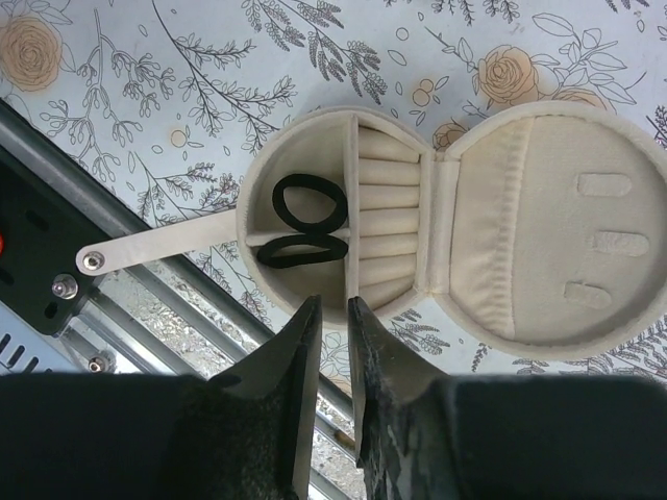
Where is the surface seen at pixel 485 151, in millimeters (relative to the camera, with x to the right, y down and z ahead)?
(63, -44, 172)

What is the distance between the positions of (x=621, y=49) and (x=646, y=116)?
0.034m

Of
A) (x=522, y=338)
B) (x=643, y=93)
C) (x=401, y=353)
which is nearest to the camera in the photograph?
(x=401, y=353)

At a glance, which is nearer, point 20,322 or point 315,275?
point 315,275

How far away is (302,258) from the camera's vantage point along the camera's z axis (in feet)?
0.617

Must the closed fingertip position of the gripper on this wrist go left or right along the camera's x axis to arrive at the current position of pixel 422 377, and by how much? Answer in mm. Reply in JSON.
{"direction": "right", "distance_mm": 17}

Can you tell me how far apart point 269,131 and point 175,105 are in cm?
5.4

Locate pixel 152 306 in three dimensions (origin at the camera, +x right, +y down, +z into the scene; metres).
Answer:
(-0.107, 0.030, 0.237)

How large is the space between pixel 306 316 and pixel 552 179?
0.112 metres

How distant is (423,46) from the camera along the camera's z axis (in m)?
0.201

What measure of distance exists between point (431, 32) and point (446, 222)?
96 mm

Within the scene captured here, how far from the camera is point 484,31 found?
0.646 ft

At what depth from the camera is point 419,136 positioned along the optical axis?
0.180m

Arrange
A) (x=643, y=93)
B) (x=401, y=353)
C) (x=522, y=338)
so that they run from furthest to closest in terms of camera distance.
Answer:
(x=643, y=93)
(x=522, y=338)
(x=401, y=353)

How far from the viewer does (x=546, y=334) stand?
16.4cm

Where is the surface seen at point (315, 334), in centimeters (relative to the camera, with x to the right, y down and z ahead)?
(-0.6, 2.2, 11.3)

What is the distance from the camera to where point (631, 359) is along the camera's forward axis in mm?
211

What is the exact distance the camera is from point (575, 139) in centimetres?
15.2

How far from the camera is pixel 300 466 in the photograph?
0.076 m

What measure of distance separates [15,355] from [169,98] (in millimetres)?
185

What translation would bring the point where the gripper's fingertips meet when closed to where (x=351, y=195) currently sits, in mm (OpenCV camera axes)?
(7, -44, 28)

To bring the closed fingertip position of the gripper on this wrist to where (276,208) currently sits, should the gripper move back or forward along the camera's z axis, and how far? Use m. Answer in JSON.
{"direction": "forward", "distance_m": 0.032}

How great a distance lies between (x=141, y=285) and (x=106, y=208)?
0.158ft

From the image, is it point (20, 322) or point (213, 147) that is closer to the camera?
point (213, 147)

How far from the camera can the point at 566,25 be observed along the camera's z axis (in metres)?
0.193

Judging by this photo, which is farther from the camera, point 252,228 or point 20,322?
point 20,322

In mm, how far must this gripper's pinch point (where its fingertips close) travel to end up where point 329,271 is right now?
48
